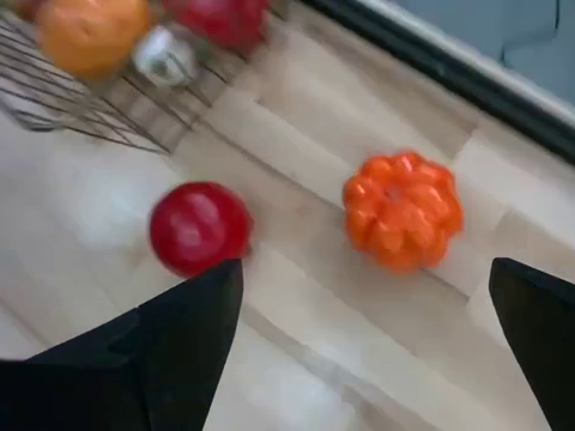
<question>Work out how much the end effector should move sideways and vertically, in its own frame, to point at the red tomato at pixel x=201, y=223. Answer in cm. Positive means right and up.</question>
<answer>(-9.9, -3.9)</answer>
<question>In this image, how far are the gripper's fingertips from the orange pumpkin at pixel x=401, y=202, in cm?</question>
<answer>13.8</answer>
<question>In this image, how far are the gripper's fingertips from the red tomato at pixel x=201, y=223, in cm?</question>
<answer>17.4</answer>
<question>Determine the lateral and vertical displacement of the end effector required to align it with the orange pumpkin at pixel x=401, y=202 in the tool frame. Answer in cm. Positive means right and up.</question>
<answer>(2.8, -2.4)</answer>
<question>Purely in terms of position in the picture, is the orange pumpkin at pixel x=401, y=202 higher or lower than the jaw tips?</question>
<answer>higher</answer>
